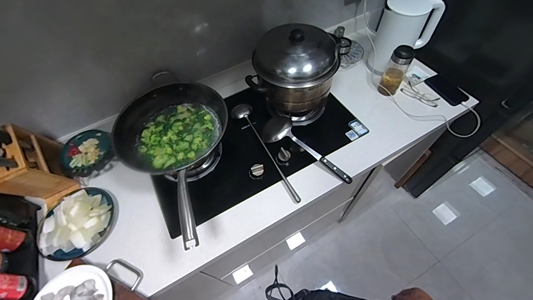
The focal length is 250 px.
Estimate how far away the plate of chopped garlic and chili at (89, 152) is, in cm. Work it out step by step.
Endpoints: (61, 161), (111, 138)
True span ≈ 17.9 cm
Apparent span = √((111 − 61)² + (161 − 138)²) = 55 px
Distance from the camera = focal length × true span ÷ apparent span = 250 × 17.9 ÷ 55 = 81.4 cm
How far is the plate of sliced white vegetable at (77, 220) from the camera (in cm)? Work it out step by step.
Endpoints: (42, 255), (111, 193)
True span ≈ 26.6 cm
Apparent span = √((111 − 42)² + (255 − 193)²) = 93 px
Distance from the camera = focal length × true span ÷ apparent span = 250 × 26.6 ÷ 93 = 71.5 cm
